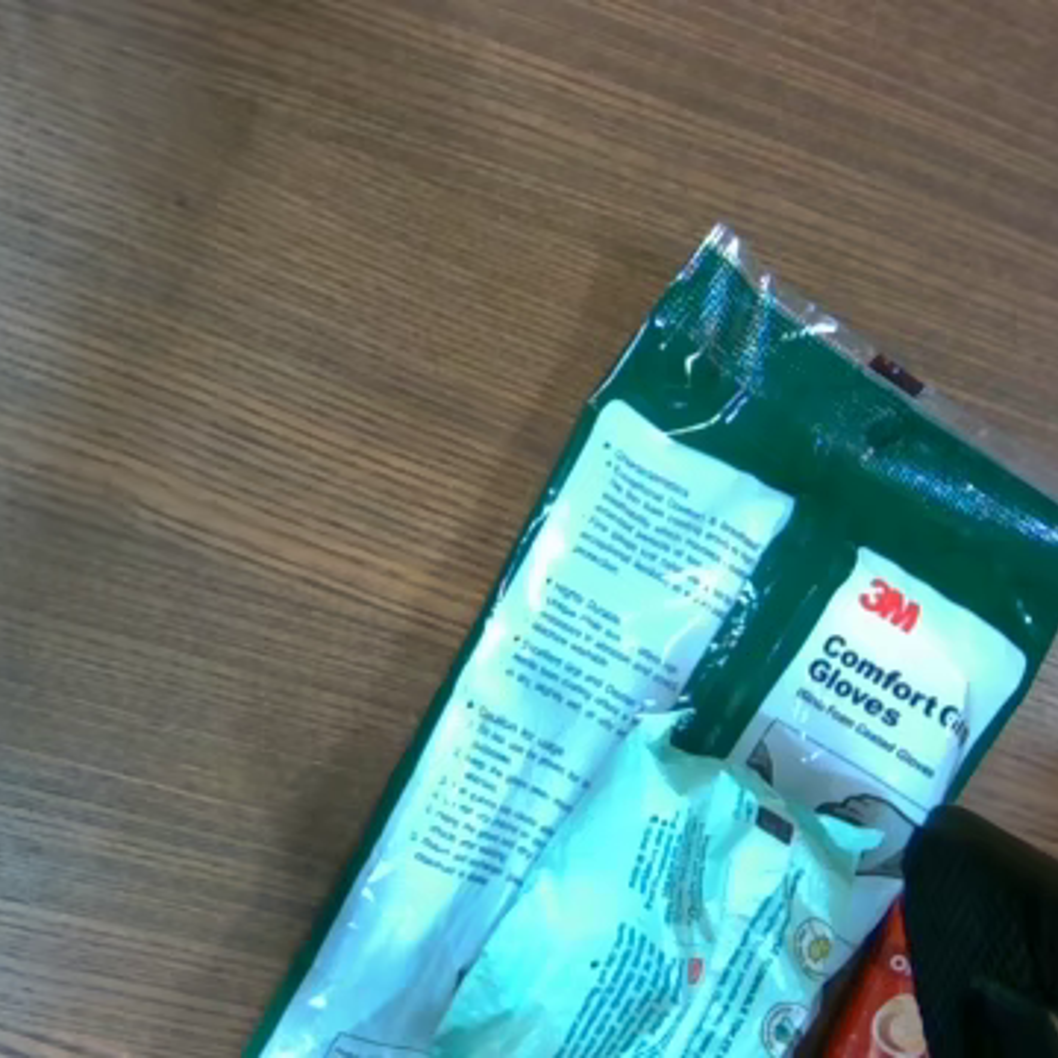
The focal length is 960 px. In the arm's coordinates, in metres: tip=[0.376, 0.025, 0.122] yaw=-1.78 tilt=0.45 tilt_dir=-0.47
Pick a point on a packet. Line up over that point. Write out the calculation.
Packet: at (794, 568)
Spot straight below the gripper: (334, 657)
Offset right in the image ≈ 0.109 m
Offset up in the image ≈ 0.022 m
Image right, in the arm's axes = (cos(yaw), sin(yaw)) = (cos(-1.78), sin(-1.78)) = (-0.208, -0.978)
Image up, in the arm's axes = (-sin(yaw), cos(yaw)) = (0.978, -0.208)
Move = offset right · image right + offset up · image up = 0.109 · (-0.208, -0.978) + 0.022 · (0.978, -0.208) = (-0.001, -0.111) m
Goal = tip + move = (0.376, 0.025) + (-0.001, -0.111) = (0.375, -0.086) m
Distance to move = √((-0.001)² + (-0.111)²) = 0.111 m
Lined up before the move (within 0.02 m)? 0.111 ≥ 0.02, so no
